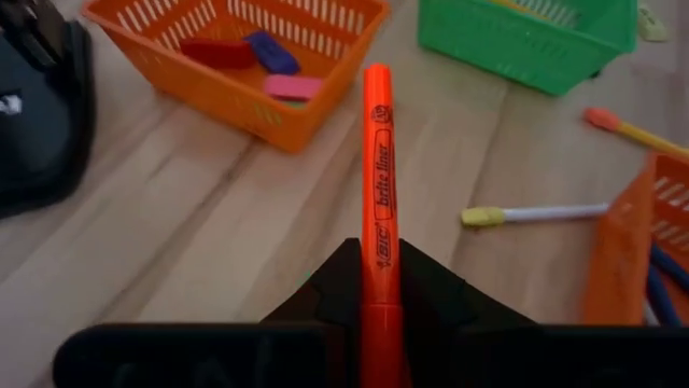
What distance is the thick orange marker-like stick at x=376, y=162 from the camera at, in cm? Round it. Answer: Approximately 10 cm.
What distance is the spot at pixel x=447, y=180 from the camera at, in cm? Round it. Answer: Approximately 23 cm.
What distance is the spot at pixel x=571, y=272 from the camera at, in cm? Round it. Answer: Approximately 21 cm.
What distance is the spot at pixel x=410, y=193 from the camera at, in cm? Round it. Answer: Approximately 22 cm.
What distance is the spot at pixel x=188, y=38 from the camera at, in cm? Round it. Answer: Approximately 26 cm.
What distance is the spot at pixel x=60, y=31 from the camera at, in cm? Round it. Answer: Approximately 24 cm.
